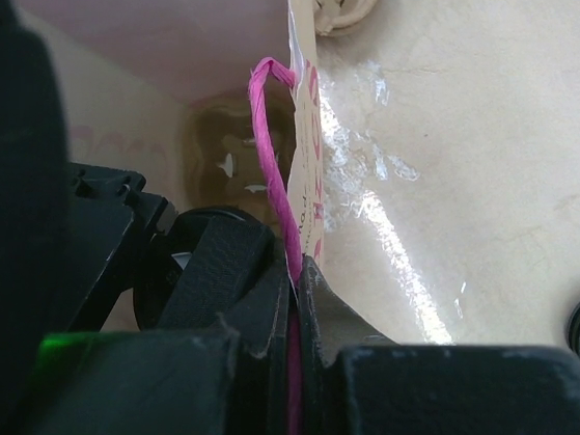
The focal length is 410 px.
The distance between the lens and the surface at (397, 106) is 373 millimetres.
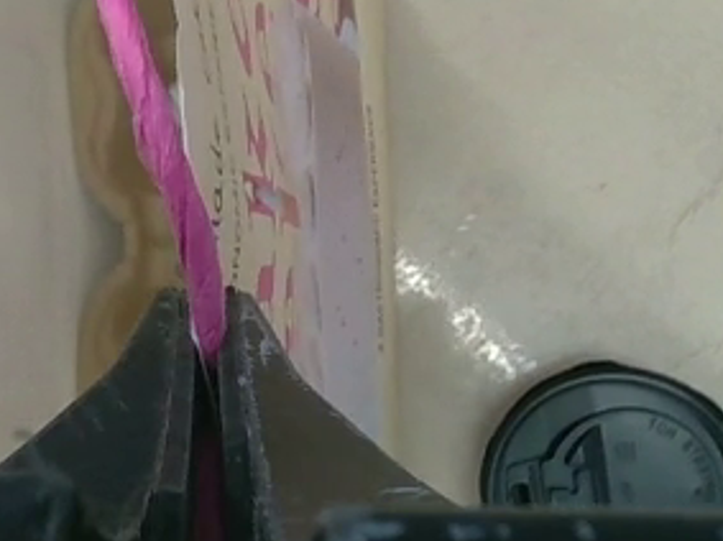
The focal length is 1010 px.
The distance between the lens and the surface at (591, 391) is 372 millimetres.
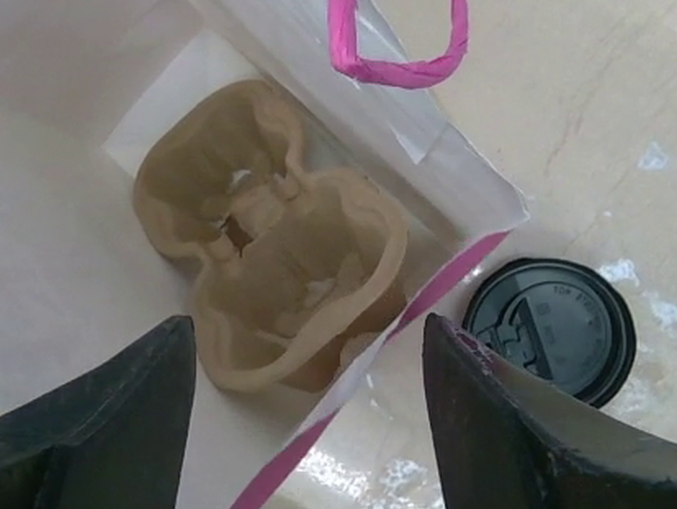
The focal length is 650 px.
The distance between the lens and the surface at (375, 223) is 264 millimetres.
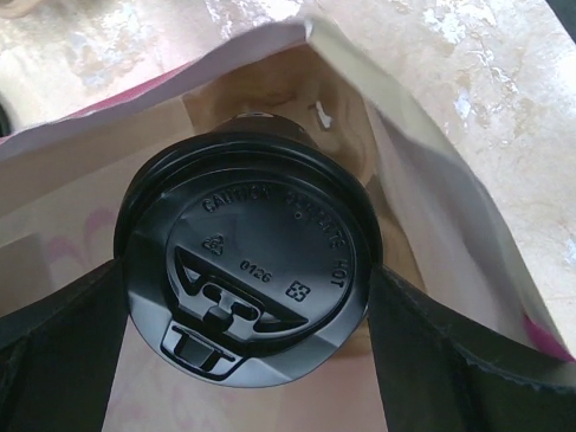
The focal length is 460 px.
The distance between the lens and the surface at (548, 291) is 344 millimetres.
